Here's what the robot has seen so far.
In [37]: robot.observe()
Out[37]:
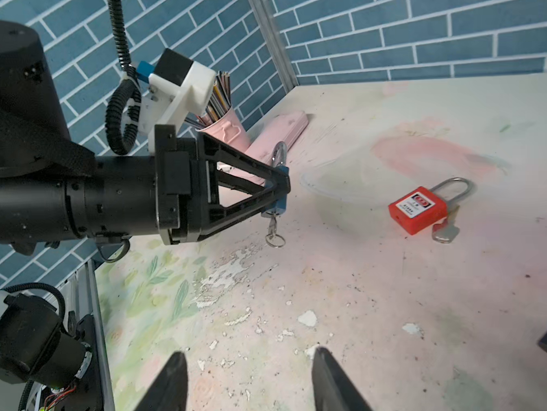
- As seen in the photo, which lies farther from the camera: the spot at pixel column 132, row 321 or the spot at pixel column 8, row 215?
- That's the spot at pixel column 132, row 321.
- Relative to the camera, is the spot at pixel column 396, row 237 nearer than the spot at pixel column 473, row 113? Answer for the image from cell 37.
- yes
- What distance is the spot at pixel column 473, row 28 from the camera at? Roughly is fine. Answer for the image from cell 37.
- The camera is 48 cm from the spot at pixel column 473, row 28.
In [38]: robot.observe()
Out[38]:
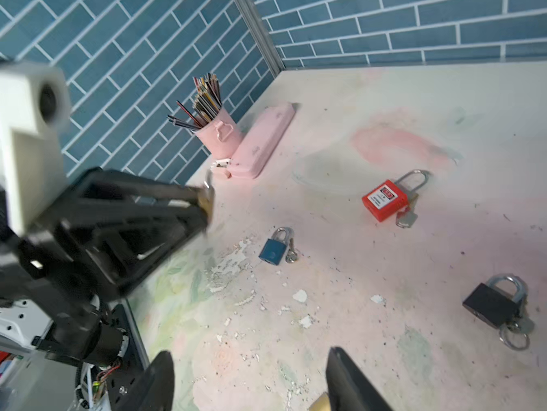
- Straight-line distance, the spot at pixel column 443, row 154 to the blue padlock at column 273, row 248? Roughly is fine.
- roughly 28 cm
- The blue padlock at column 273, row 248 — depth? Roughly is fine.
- Around 45 cm.
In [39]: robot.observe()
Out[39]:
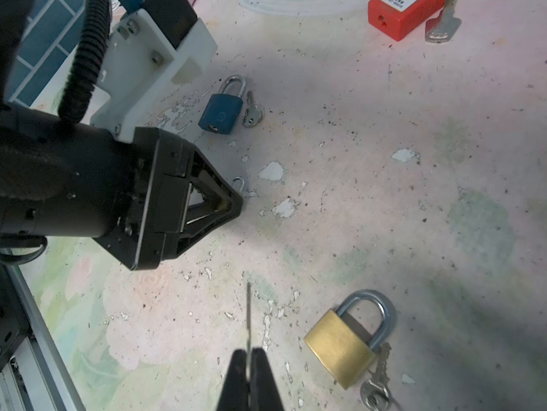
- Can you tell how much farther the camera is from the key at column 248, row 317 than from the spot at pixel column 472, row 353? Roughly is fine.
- It's 4 cm farther away.
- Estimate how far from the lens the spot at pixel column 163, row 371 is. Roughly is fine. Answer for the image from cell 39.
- It's roughly 21 cm from the lens.
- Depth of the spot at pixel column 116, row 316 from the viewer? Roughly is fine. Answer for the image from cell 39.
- 24 cm from the camera.
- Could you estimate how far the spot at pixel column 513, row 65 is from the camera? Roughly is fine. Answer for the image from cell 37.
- Roughly 48 cm from the viewpoint.
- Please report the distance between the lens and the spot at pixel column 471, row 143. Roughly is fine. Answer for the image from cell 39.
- 20 cm from the camera.
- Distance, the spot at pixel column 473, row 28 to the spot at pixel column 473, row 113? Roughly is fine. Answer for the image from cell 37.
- About 15 cm.
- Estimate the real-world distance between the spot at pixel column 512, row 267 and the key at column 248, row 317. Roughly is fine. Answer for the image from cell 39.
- Straight line: 16 cm.
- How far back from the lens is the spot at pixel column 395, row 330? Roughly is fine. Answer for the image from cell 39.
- 18 cm from the camera.
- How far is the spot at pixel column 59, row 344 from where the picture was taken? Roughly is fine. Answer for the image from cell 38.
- It's roughly 39 cm from the lens.
